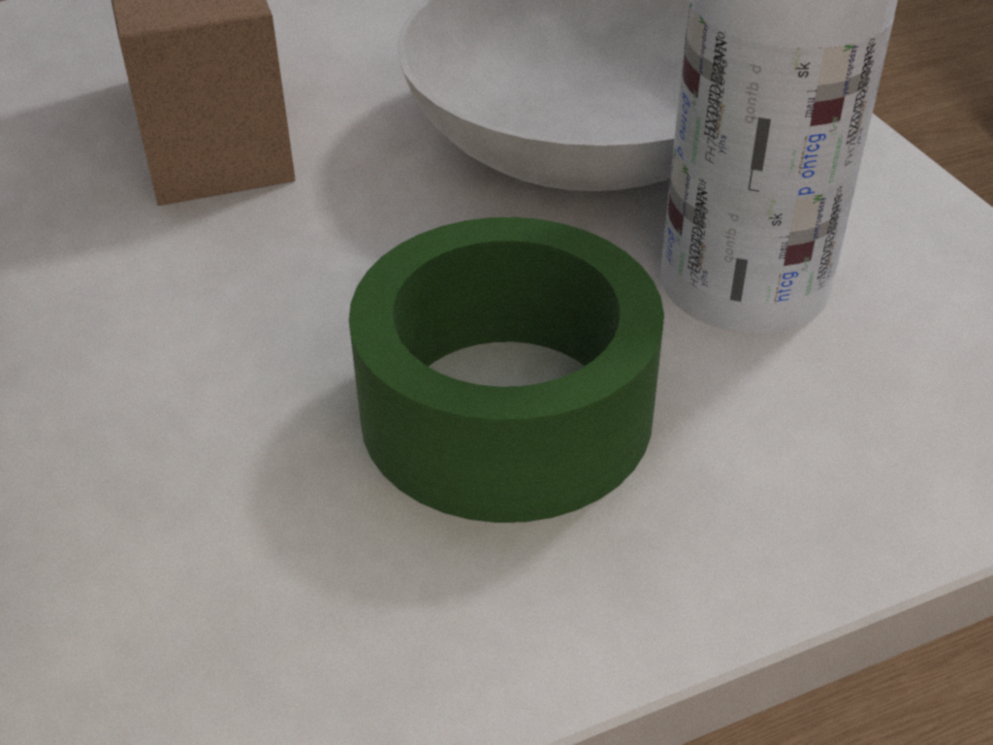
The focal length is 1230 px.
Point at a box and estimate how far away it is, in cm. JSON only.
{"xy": [206, 95], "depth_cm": 51.2}
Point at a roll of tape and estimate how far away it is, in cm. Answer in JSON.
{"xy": [506, 428], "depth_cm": 37.6}
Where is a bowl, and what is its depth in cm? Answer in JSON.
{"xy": [552, 85], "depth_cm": 60.5}
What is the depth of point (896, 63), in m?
2.27
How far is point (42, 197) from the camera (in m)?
0.55
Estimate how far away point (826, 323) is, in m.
0.48
